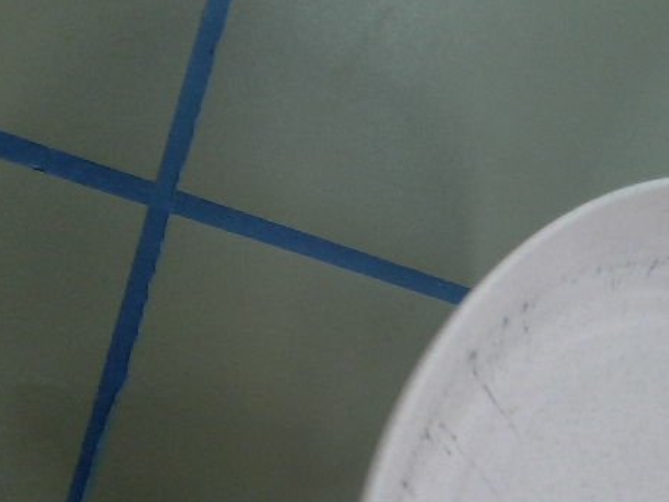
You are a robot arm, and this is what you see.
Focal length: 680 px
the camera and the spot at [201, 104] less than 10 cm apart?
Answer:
No.
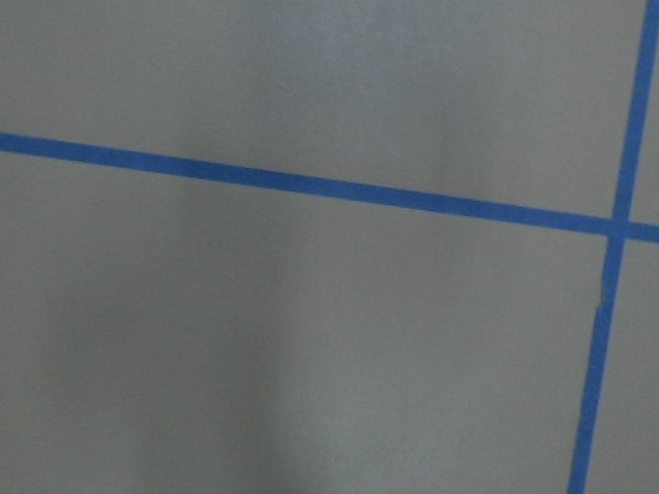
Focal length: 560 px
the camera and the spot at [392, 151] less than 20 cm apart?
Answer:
No.
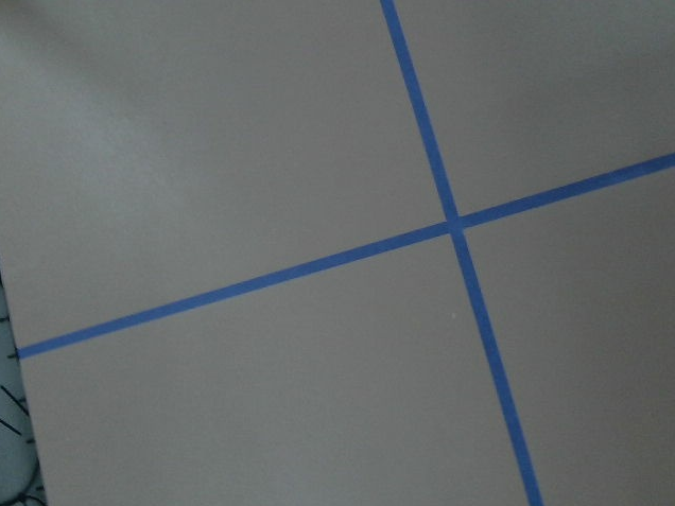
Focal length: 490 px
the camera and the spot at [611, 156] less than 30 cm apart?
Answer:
No.
